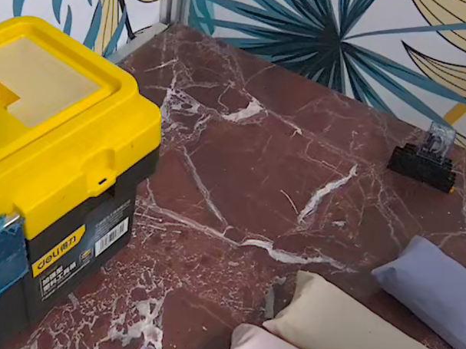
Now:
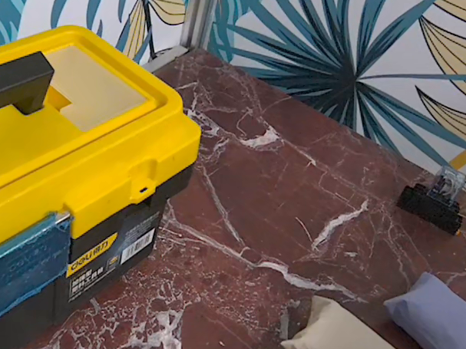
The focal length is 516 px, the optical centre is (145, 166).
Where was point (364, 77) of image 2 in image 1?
[348, 37]
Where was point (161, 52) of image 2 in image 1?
[140, 31]
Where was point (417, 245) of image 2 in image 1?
[409, 208]
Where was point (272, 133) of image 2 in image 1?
[255, 104]
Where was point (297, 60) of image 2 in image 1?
[279, 25]
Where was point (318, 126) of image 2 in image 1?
[304, 92]
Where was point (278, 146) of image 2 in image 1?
[262, 118]
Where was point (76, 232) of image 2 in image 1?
[30, 232]
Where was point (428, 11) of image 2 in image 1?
out of view
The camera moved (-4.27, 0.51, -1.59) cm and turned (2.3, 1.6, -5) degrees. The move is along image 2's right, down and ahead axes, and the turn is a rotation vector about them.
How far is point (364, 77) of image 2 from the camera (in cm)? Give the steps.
Match in image 1: (348, 37)
Lens distortion: small, but non-square pixels can throw off triangulation
Depth by eye ≈ 76.2 cm
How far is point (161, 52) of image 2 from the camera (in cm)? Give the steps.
Match in image 1: (140, 31)
Lens distortion: small, but non-square pixels can throw off triangulation
Depth by eye ≈ 85.1 cm
